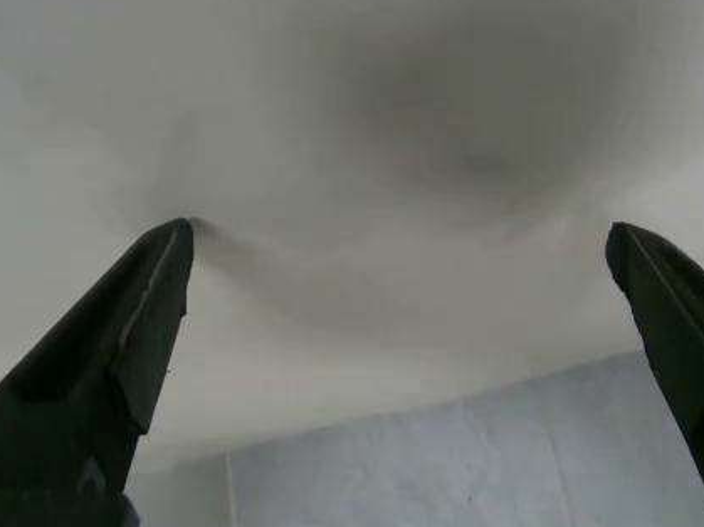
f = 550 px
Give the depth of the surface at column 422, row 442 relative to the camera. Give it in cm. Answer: The camera sees the surface at column 422, row 442 at a depth of 70.1 centimeters.
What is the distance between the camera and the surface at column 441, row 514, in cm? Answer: Along the camera's viewing axis, the surface at column 441, row 514 is 67.1 centimeters out.
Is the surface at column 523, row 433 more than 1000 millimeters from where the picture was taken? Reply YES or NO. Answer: NO
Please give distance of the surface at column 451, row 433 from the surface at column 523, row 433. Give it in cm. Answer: distance from the surface at column 451, row 433 to the surface at column 523, row 433 is roughly 9.3 centimeters
